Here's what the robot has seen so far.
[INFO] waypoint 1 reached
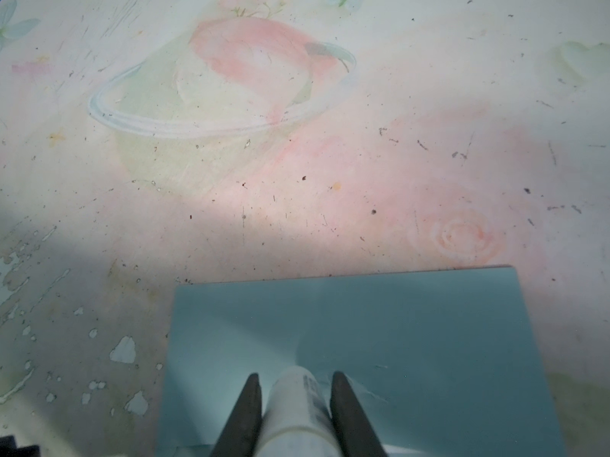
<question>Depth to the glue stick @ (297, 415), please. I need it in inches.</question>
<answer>2.8 inches</answer>
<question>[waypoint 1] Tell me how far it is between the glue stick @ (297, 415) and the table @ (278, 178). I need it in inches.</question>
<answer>6.3 inches</answer>
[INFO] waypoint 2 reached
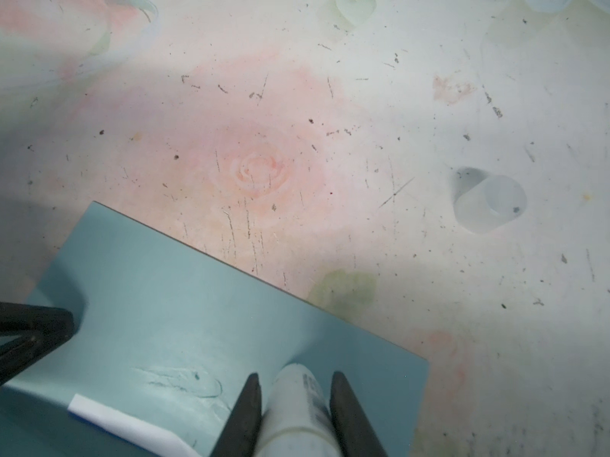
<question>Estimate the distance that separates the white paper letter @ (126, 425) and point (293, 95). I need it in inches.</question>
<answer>8.4 inches</answer>
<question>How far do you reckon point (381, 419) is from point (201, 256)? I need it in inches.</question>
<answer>5.0 inches</answer>
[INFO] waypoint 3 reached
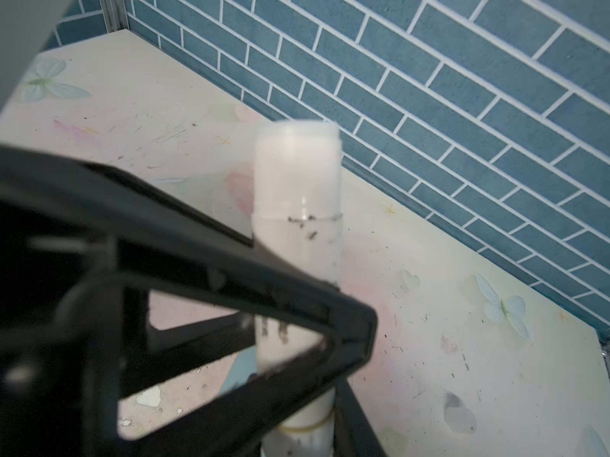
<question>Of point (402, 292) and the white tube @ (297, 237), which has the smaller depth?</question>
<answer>The white tube @ (297, 237)</answer>
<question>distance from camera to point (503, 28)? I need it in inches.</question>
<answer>13.6 inches</answer>
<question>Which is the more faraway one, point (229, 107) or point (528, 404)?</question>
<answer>Point (229, 107)</answer>
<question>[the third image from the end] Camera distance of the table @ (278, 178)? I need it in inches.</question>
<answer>8.0 inches</answer>
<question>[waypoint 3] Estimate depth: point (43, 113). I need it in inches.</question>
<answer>14.5 inches</answer>
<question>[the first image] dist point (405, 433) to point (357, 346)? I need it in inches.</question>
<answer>1.8 inches</answer>
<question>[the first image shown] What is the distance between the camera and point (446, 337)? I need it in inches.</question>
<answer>5.9 inches</answer>
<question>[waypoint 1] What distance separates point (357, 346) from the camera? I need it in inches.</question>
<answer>6.1 inches</answer>
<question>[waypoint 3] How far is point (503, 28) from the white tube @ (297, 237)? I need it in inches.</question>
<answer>17.5 inches</answer>
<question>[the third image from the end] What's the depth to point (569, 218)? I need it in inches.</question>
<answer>6.5 inches</answer>
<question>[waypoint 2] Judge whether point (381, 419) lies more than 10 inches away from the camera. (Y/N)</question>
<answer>N</answer>
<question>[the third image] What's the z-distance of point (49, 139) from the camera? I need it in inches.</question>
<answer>13.8 inches</answer>
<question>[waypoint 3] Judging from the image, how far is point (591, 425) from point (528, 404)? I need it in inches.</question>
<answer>4.8 inches</answer>
